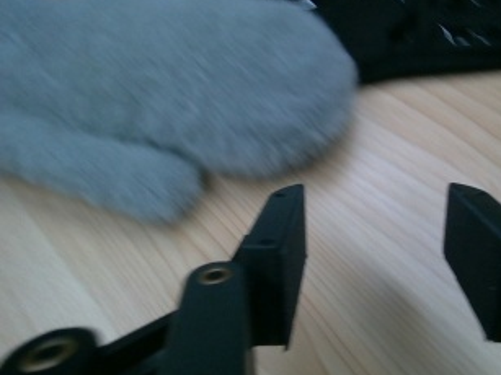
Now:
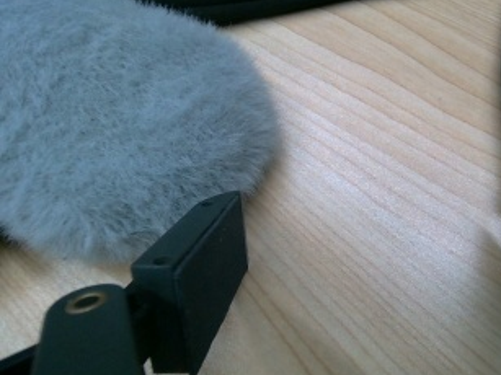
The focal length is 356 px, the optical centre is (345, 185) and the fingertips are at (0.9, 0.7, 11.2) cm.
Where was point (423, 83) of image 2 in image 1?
[476, 167]
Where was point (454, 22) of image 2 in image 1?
out of view
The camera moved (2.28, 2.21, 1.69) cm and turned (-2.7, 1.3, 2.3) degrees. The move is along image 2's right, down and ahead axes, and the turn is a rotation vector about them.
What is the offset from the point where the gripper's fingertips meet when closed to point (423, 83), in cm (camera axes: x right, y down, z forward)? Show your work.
In image 1: (476, 167)
Lens distortion: small
With the camera's turn undone = (476, 167) rotated by (2.7, -1.3, -2.3) degrees = (466, 145)
Parallax in y = 145 - 83 = 62 px
Pixels from centre = 145 - 185 = -40 px
Depth = (focal length * move down - pixels from centre * move ahead) / parallax = (356 * 2.21 - (-40) * 1.69) / 62 = (786.76 - (-67.6)) / 62 = 854.36 / 62 = 13.8 cm
Right of the camera = (x - centre x) * depth / focal length = (423 - 345) * 13.8 / 356 = 3.0 cm
Down from the camera = (y - centre y) * depth / focal length = (83 - 185) * 13.8 / 356 = -4.0 cm
Offset = (right, down, depth) - fingertips = (3.0, -4.0, 13.8) - (0.9, 0.7, 11.2) = (2.1, -4.7, 2.6) cm
Would closing now pinch that exact spot? no
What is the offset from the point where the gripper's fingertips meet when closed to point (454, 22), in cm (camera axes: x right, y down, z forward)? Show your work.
In image 1: out of view, so can't triangulate
Estimated depth ≈ 15.4 cm
Right of the camera = (x - centre x) * depth / focal length = (454 - 345) * 15.4 / 356 = 4.7 cm
Down from the camera = (y - centre y) * depth / focal length = (22 - 185) * 15.4 / 356 = -7.1 cm
Offset = (right, down, depth) - fingertips = (4.7, -7.1, 15.4) - (0.9, 0.7, 11.2) = (3.8, -7.8, 4.2) cm
Would closing now pinch that exact spot? no
